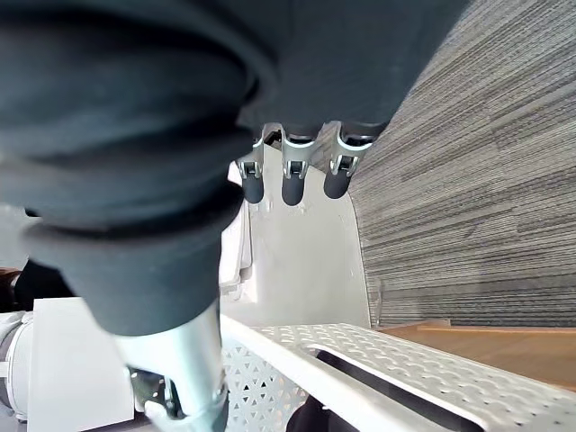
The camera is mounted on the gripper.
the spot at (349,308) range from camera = 73.9 centimetres.
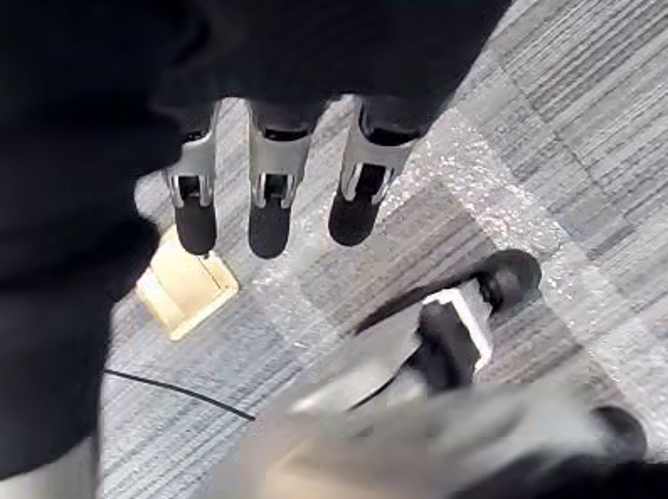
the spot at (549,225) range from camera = 56.7 centimetres.
